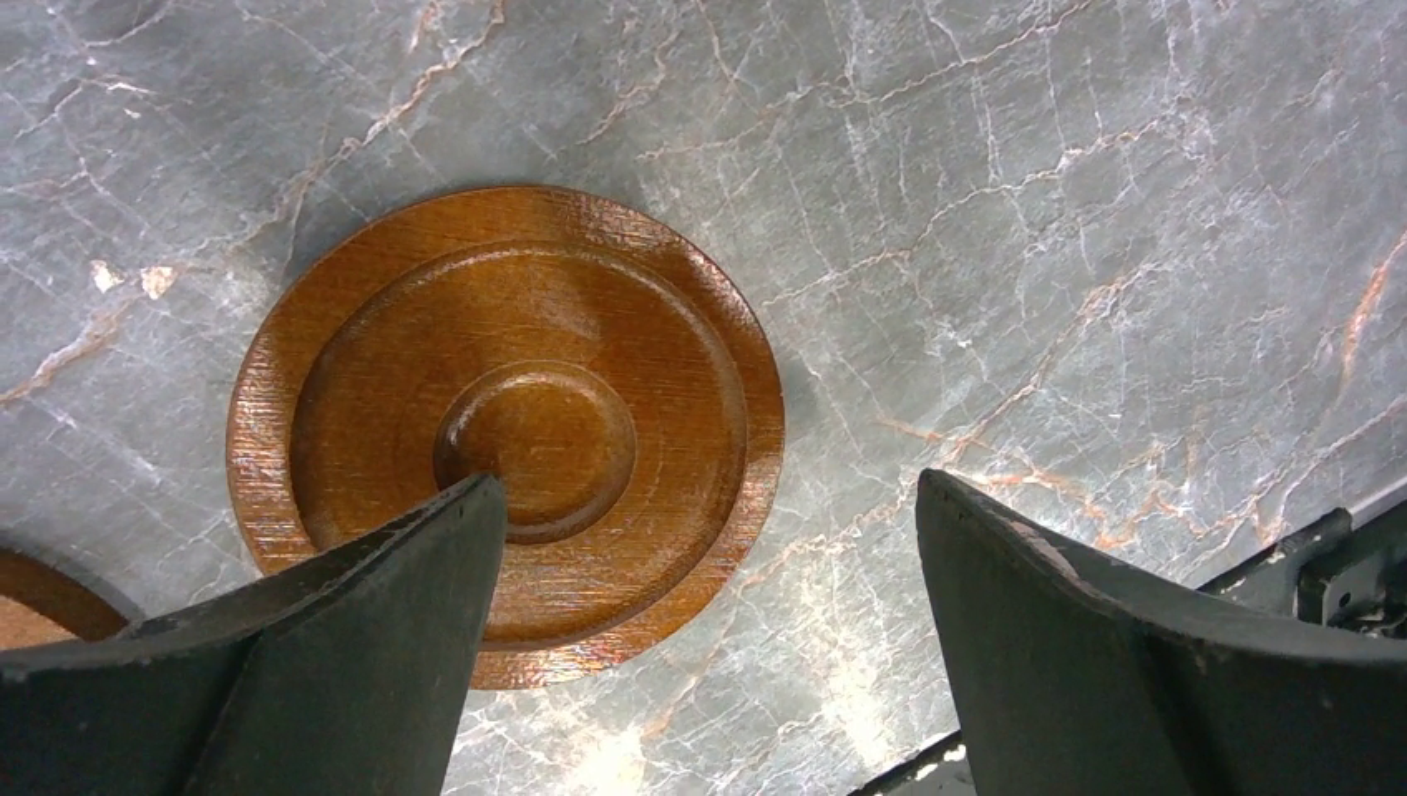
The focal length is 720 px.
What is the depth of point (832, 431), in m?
0.179
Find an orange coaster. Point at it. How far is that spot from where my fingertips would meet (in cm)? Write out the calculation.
Where the fingertips would meet: pixel (705, 490), depth ≈ 14.9 cm
Orange coaster: pixel (520, 340), depth ≈ 14.2 cm
Forward = object depth - fingertip depth = 14.2 - 14.9 = -0.7 cm
Right of the fingertips ≈ -3.7 cm
Down from the fingertips ≈ -3.0 cm
Distance = √(forward² + right² + down²) = √((-0.7)² + (-3.7)² + (-3.0)²) = 4.8 cm
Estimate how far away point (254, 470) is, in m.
0.135
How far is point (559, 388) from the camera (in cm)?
14.8
